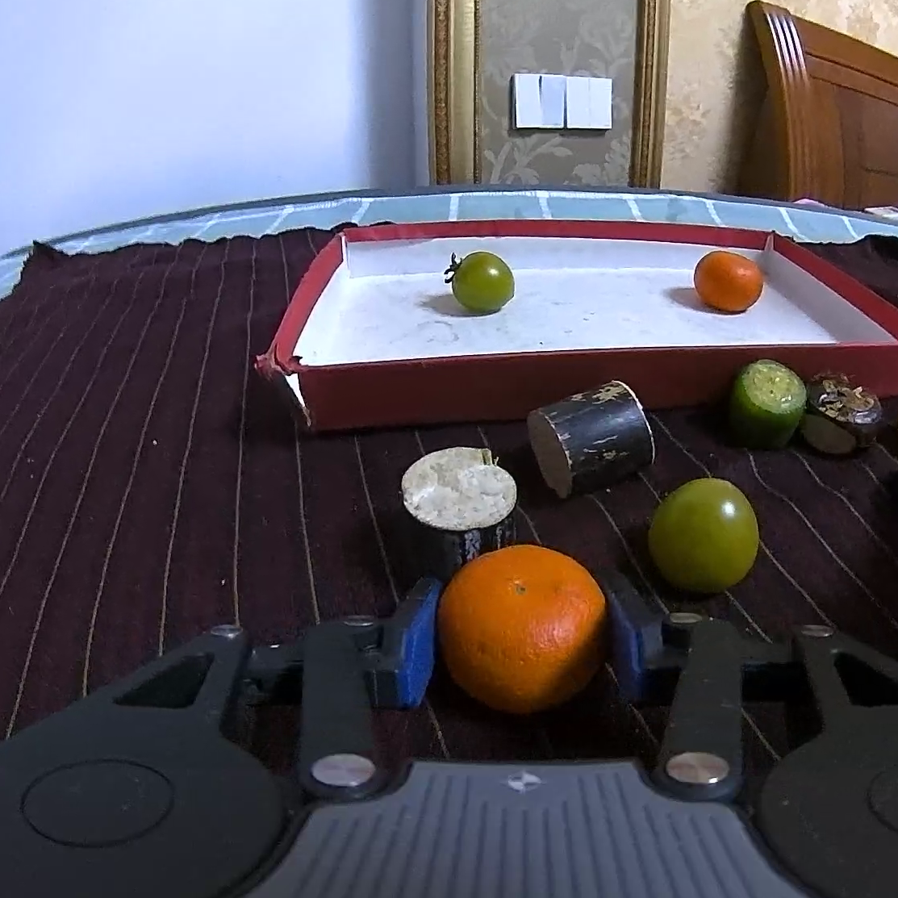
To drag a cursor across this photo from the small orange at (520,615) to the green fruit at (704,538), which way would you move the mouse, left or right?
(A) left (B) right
B
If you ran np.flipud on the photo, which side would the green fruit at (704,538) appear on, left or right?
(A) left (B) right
B
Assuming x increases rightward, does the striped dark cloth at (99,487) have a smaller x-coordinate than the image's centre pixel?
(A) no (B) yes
B
